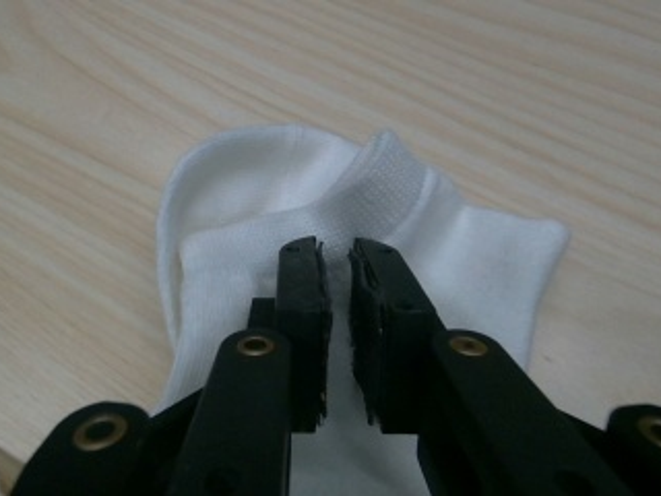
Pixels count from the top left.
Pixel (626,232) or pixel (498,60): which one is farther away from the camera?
pixel (498,60)

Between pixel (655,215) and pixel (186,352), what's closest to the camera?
pixel (186,352)

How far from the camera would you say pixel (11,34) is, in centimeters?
14.6

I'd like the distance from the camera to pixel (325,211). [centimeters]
10.3

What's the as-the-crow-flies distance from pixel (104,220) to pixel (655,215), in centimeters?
15.7

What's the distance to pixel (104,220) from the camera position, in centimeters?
12.2

